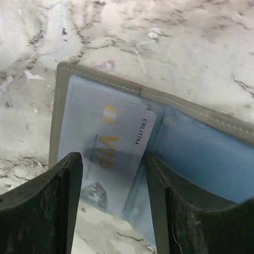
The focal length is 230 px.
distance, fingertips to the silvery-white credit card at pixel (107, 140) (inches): 0.6
